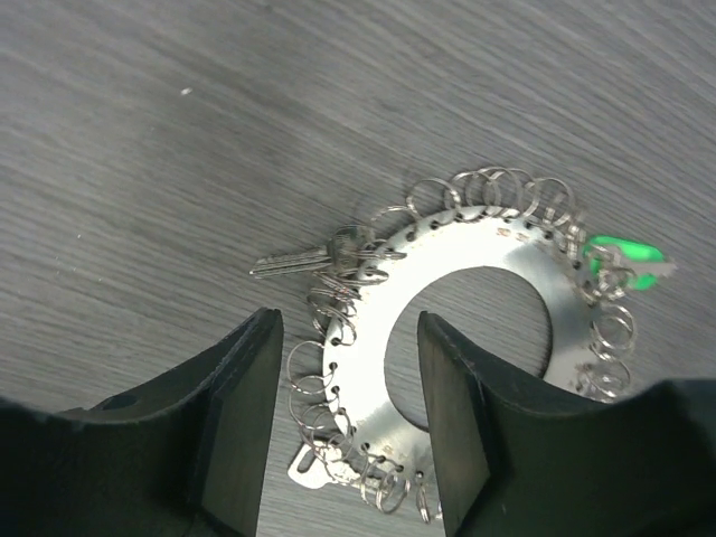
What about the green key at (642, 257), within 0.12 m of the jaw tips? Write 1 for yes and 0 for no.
0
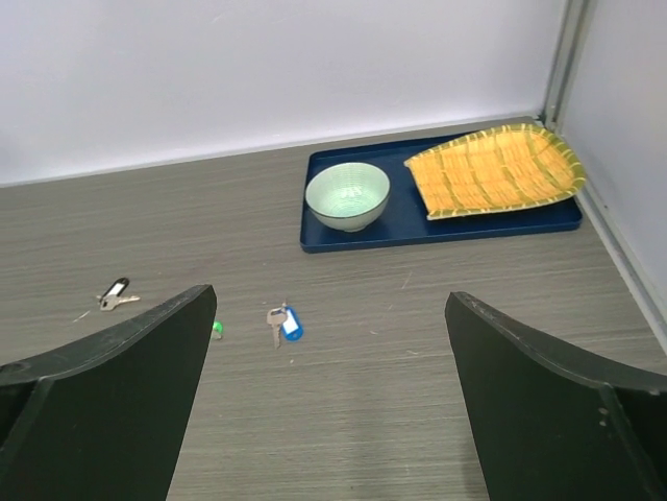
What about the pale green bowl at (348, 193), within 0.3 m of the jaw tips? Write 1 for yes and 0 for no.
0
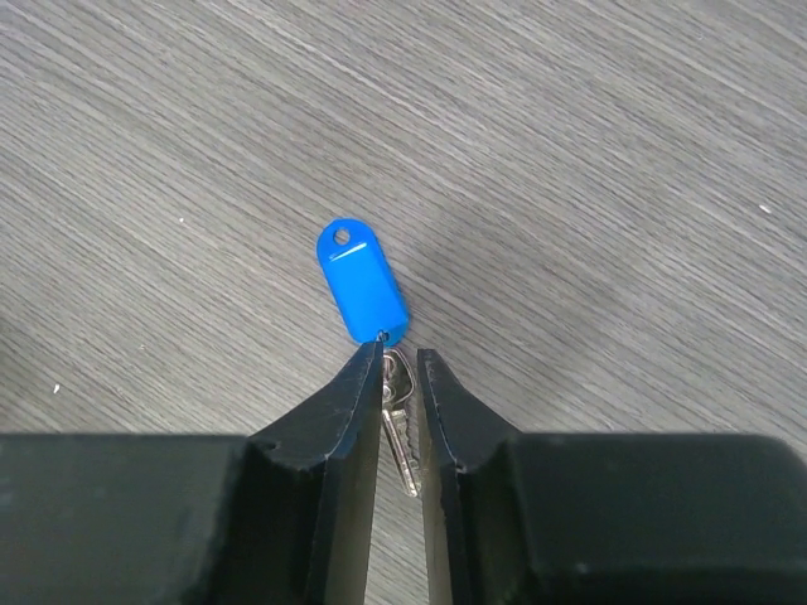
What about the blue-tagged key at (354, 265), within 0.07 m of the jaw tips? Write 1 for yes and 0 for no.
1
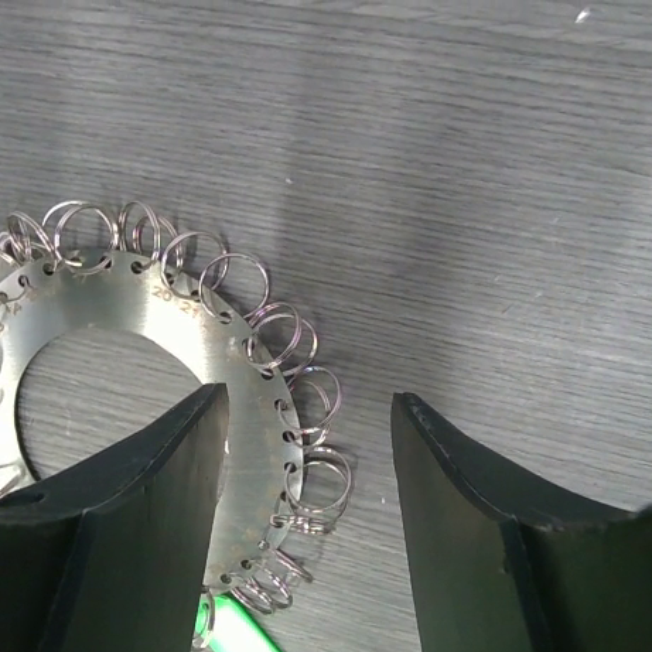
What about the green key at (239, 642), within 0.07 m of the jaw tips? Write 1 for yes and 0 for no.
0
